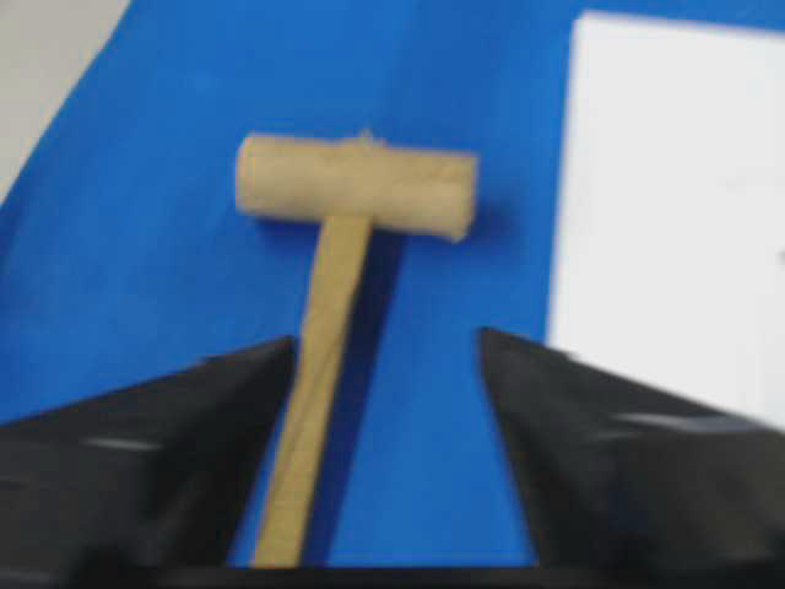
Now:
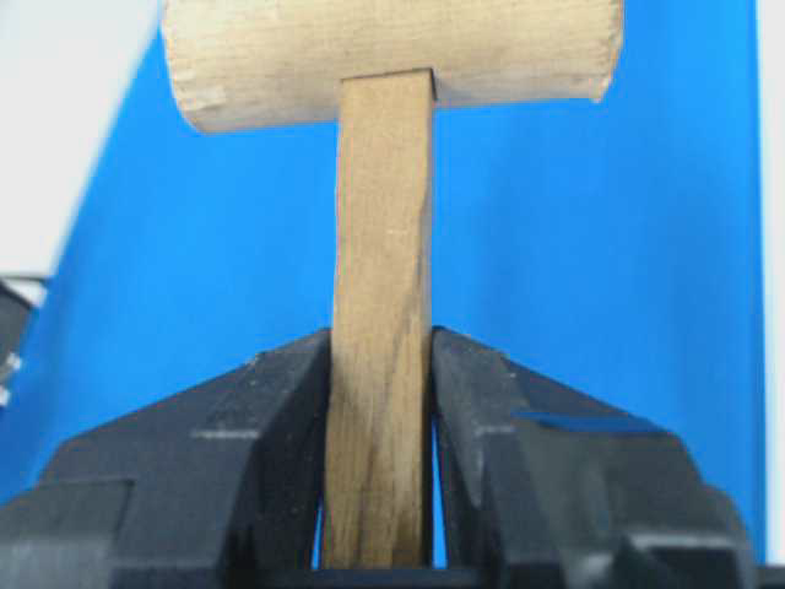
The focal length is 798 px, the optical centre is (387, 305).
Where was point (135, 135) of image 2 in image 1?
[87, 87]
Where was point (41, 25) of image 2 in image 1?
[12, 0]
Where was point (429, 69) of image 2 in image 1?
moved
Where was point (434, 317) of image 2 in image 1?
hidden
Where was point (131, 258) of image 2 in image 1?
[76, 177]
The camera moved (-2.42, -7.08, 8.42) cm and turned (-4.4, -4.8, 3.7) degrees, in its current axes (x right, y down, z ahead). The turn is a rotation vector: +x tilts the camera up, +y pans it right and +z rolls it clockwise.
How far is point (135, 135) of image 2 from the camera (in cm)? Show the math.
Match in image 1: (87, 87)
Lens distortion: small
Without the rotation = (87, 87) rotated by (4.4, 4.8, -3.7) degrees = (140, 45)
Disparity in y = 45 - 135 = -90 px
Pixels from centre = 45 - 305 = -260 px
Depth = (focal length * move down - pixels from centre * move ahead) / disparity = (798 * (-7.08) - (-260) * 8.42) / (-90) = (-5649.84 - (-2189.2)) / (-90) = -3460.64 / (-90) = 38.5 cm
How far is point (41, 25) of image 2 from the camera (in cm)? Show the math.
Match in image 1: (12, 0)
Lens distortion: small
Without the rotation = (12, 0) rotated by (4.4, 4.8, -3.7) degrees = (60, -37)
Disparity in y = -37 - 25 = -62 px
Pixels from centre = -37 - 305 = -342 px
Depth = (focal length * move down - pixels from centre * move ahead) / disparity = (798 * (-7.08) - (-342) * 8.42) / (-62) = (-5649.84 - (-2879.64)) / (-62) = -2770.2 / (-62) = 44.7 cm
